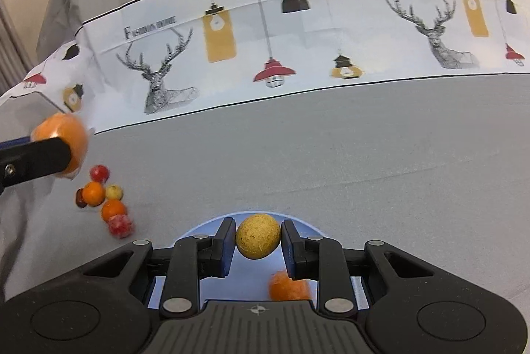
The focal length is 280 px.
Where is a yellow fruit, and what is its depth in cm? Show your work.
Pixel: (258, 235)
Endpoints: (238, 250), (277, 222)
Size in the image = √((277 − 238)² + (250 − 222)²) = 48 px
Physical size ≈ 2.4 cm
Distance from the camera = focal length × physical size ÷ size in the image = 280 × 2.4 ÷ 48 = 14.0 cm
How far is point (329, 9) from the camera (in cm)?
48.6
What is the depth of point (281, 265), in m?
0.253
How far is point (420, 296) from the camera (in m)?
0.054
